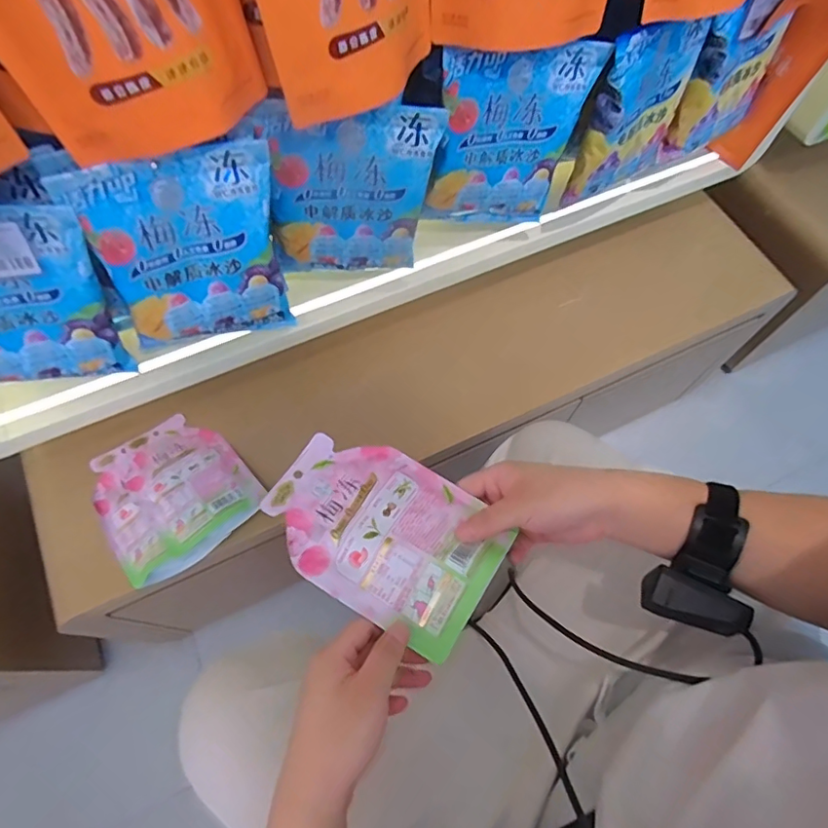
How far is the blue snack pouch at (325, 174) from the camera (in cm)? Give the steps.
Endpoints: (229, 135), (443, 135)
Physical span ≈ 22.1 cm
Span in the image = 443 - 229 = 214 px
Focal length ≈ 550 px
Distance from the camera = focal length × physical span / span in the image = 550 × 22.1 / 214 = 56.8 cm
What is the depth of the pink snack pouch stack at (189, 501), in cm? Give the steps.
Endpoints: (107, 539), (245, 465)
Physical span ≈ 20.0 cm
Span in the image = √((245 - 107)² + (539 - 465)²) = 157 px
Distance from the camera = focal length × physical span / span in the image = 550 × 20.0 / 157 = 70.1 cm
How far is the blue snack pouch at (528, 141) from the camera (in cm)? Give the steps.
Endpoints: (442, 51), (613, 50)
Physical span ≈ 19.2 cm
Span in the image = √((613 - 442)² + (51 - 50)²) = 171 px
Distance from the camera = focal length × physical span / span in the image = 550 × 19.2 / 171 = 61.8 cm
